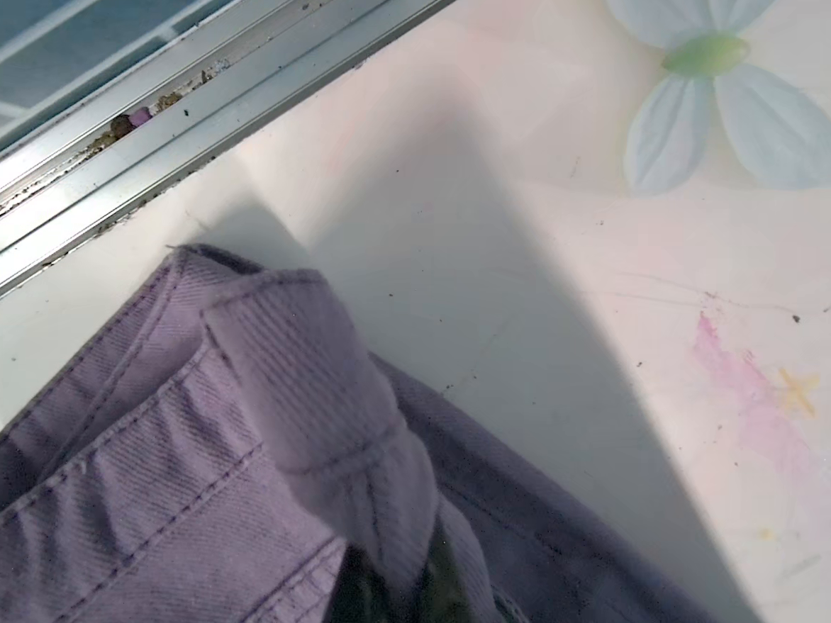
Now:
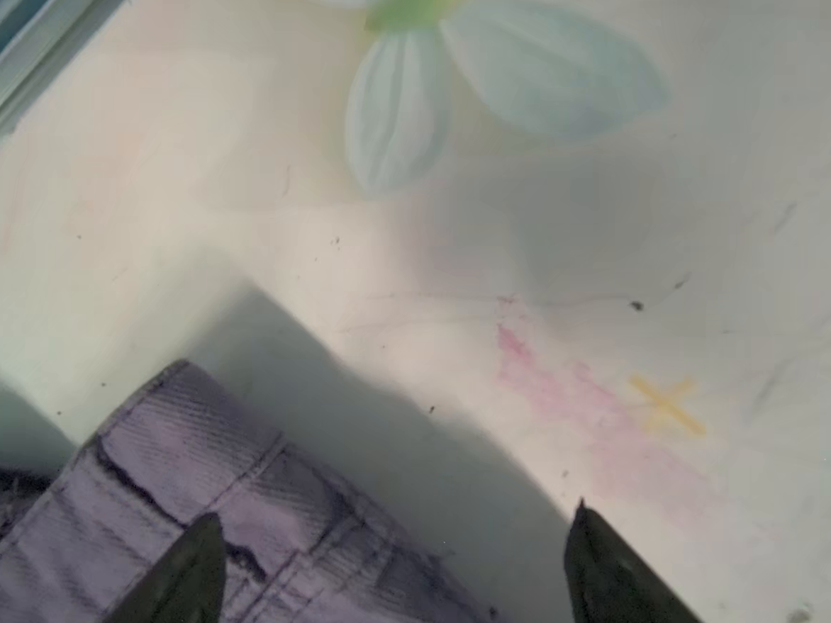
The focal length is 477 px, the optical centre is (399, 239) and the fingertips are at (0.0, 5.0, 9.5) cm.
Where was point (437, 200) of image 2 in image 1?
[681, 210]
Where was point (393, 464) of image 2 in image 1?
[603, 399]
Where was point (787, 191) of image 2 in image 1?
out of view
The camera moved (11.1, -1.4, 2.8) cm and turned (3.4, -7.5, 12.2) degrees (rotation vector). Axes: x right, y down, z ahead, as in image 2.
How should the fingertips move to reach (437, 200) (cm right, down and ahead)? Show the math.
In image 1: (681, 210)
Lens distortion: small
With the camera's turn undone = (681, 210) rotated by (-3.4, 7.5, -12.2) degrees = (759, 166)
Parallax in x = 759 - 437 = 322 px
Pixels from centre = 759 - 399 = 360 px
Depth = (focal length × move right - pixels from centre × move ahead) / parallax = (477 × 11.1 - 360 × 2.8) / 322 = (5294.7 - 1008) / 322 = 4286.7 / 322 = 13.3 cm
Right of the camera = (x - centre x) × depth / focal length = (437 - 399) × 13.3 / 477 = 1.1 cm
Down from the camera = (y - centre y) × depth / focal length = (200 - 239) × 13.3 / 477 = -1.1 cm
Offset = (right, down, depth) - fingertips = (1.1, -1.1, 13.3) - (0.0, 5.0, 9.5) = (1.1, -6.1, 3.8) cm
Between the fingers? no
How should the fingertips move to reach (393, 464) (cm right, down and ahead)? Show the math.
In image 1: (603, 399)
Lens distortion: small
With the camera's turn undone = (603, 399) rotated by (-3.4, 7.5, -12.2) degrees = (723, 386)
Parallax in x = 723 - 393 = 330 px
Pixels from centre = 723 - 399 = 324 px
Depth = (focal length × move right - pixels from centre × move ahead) / parallax = (477 × 11.1 - 324 × 2.8) / 330 = (5294.7 - 907.2) / 330 = 4387.5 / 330 = 13.3 cm
Right of the camera ≈ -0.1 cm
Down from the camera ≈ 5.9 cm
Offset = (right, down, depth) - fingertips = (-0.1, 5.9, 13.3) - (0.0, 5.0, 9.5) = (-0.1, 0.9, 3.8) cm
Between the fingers? no
